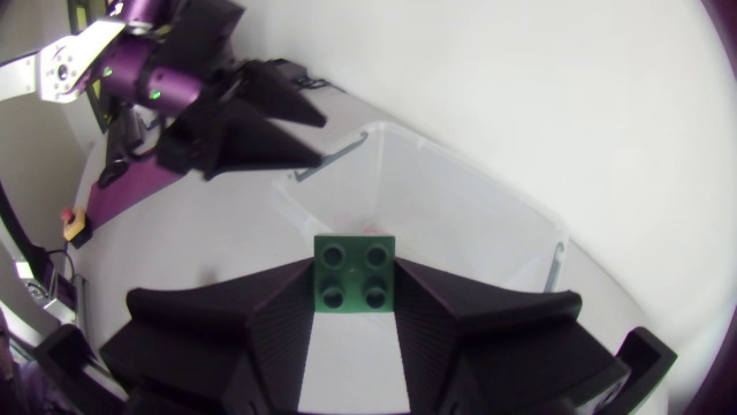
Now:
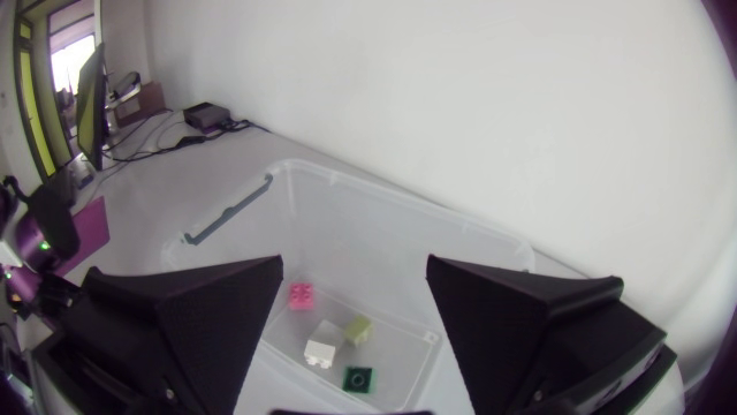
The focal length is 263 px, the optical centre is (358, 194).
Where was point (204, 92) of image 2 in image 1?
[279, 49]
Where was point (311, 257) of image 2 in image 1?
[385, 208]
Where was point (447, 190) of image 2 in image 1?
[505, 171]
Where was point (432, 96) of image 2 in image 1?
[504, 84]
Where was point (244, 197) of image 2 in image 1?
[343, 148]
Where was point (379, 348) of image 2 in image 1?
hidden
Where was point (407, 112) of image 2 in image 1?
[480, 94]
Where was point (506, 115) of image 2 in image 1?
[566, 114]
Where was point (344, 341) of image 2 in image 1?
hidden
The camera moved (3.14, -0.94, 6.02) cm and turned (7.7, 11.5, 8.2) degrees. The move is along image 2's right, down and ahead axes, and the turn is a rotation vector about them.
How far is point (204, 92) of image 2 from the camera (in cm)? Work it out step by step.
In image 1: (279, 49)
Lens distortion: too large to triangulate
Depth ≈ 100.9 cm
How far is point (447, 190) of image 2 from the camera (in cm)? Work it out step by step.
In image 1: (505, 171)
Lens distortion: too large to triangulate
Depth ≈ 51.8 cm
